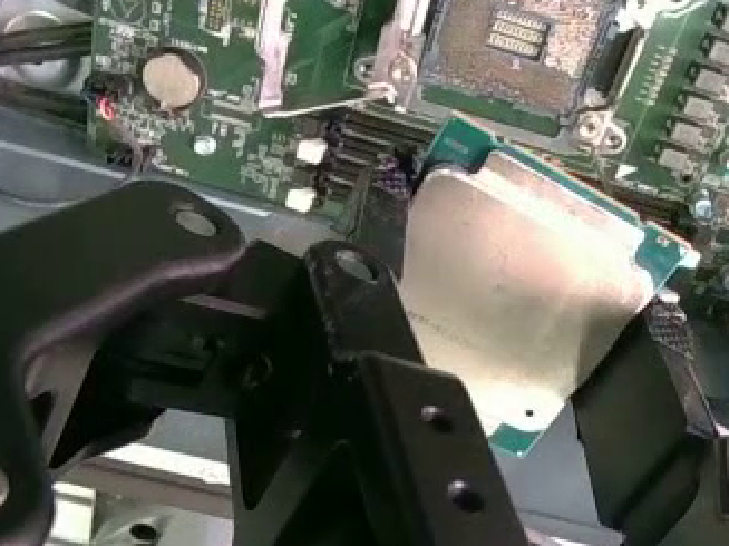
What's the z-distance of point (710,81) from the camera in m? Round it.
roughly 0.30 m
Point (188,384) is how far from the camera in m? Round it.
roughly 0.11 m
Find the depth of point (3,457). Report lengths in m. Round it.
roughly 0.07 m
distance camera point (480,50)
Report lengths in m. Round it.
roughly 0.31 m
